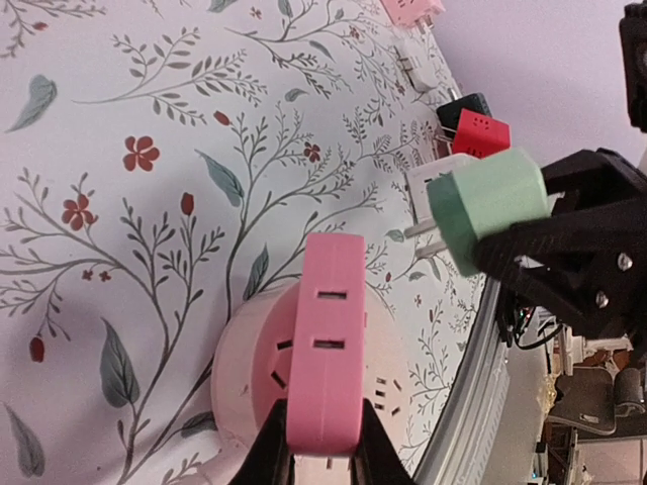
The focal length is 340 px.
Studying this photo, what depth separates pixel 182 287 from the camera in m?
0.128

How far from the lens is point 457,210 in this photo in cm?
11.9

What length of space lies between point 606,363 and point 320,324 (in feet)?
6.606

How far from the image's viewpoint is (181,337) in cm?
12.3

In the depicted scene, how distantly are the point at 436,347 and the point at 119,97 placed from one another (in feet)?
0.919

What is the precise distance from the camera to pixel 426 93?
37.6 centimetres

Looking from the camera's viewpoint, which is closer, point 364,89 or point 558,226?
point 558,226

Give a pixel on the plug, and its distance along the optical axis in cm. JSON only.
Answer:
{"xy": [485, 207], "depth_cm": 11.4}

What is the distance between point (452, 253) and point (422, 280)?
147mm

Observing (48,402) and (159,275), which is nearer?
(48,402)

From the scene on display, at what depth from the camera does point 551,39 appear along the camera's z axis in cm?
43.4

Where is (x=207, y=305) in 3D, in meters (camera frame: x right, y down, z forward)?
(-0.046, 0.028, 0.135)

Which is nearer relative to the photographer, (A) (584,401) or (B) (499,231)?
(B) (499,231)

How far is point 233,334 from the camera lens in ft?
0.435

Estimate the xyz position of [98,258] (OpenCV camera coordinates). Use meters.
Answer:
(-0.079, 0.007, 0.105)

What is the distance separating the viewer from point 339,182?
21.4 centimetres

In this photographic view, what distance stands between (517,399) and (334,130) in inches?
20.30

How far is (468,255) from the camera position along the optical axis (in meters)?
0.126
